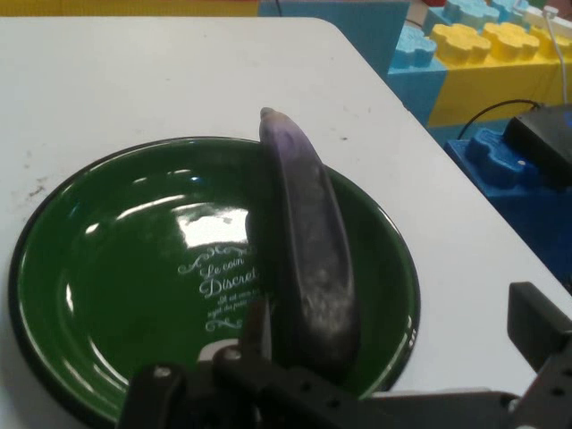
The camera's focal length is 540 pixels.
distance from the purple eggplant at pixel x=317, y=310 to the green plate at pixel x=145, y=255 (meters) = 0.12
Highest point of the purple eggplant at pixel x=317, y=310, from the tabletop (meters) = 0.06
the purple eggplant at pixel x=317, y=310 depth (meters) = 0.28
